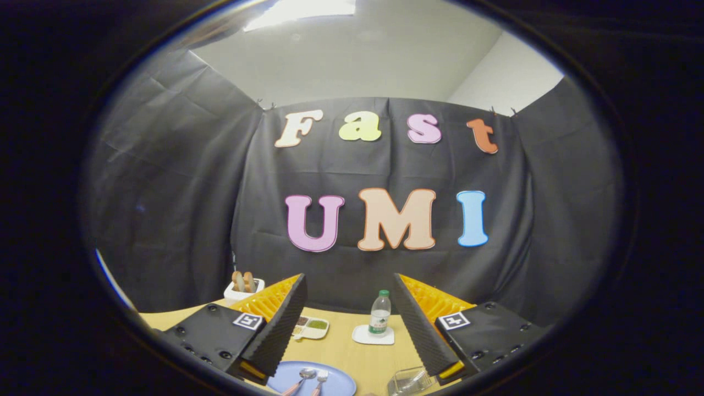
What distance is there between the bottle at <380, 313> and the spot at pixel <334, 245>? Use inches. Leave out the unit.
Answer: 17
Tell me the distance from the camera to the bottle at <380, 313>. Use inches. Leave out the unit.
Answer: 18
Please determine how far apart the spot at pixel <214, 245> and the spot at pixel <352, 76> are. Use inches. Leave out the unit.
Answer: 101
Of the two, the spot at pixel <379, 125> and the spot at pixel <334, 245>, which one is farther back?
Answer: spot at pixel <379, 125>
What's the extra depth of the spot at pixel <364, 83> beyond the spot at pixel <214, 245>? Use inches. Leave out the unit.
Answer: 46
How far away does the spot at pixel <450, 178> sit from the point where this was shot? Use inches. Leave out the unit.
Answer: 32
